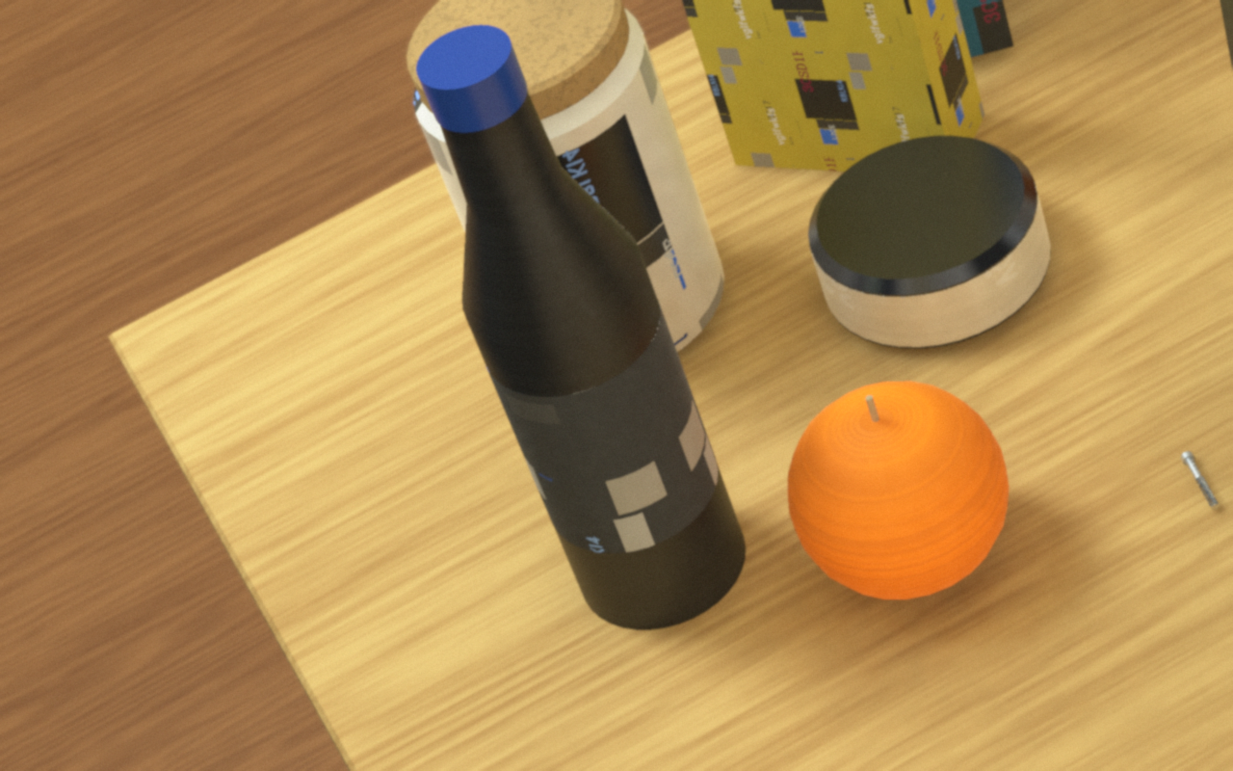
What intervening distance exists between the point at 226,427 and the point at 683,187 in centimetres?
20.9

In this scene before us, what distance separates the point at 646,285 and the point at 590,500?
79 mm

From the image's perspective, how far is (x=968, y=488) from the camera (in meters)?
1.013

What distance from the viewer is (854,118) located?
1.195 metres

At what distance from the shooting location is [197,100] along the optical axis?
2488 millimetres

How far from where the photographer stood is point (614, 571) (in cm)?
105.7

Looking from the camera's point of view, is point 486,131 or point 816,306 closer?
point 486,131

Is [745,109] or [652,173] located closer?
[652,173]

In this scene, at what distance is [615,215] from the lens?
111.5 cm

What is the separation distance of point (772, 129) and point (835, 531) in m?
0.248

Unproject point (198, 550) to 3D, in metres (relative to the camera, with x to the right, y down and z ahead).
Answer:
(-0.281, 0.111, 2.113)

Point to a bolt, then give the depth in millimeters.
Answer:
[1199, 479], 1051 millimeters

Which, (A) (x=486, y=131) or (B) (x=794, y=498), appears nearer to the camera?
(A) (x=486, y=131)

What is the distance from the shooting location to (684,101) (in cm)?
127.9

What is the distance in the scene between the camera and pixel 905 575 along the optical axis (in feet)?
3.342

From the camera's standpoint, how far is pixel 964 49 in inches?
47.04

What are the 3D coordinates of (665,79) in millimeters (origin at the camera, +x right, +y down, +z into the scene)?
(20, -126, 1293)

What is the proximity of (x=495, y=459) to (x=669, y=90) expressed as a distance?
8.18 inches
